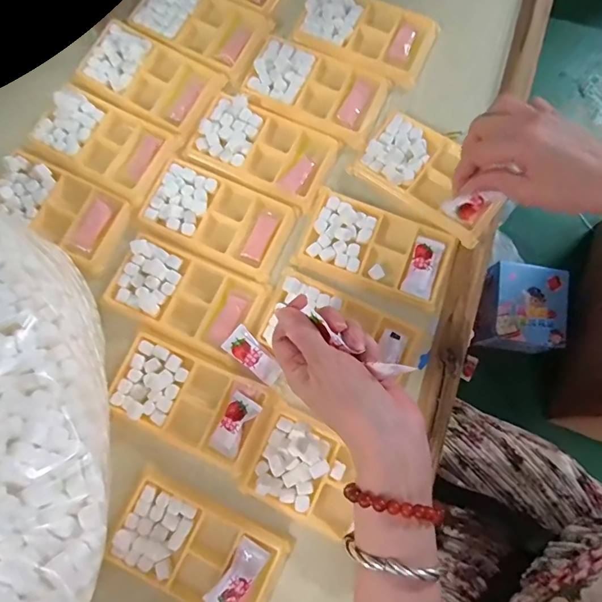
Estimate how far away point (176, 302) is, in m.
0.380
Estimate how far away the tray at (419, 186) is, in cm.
39.9
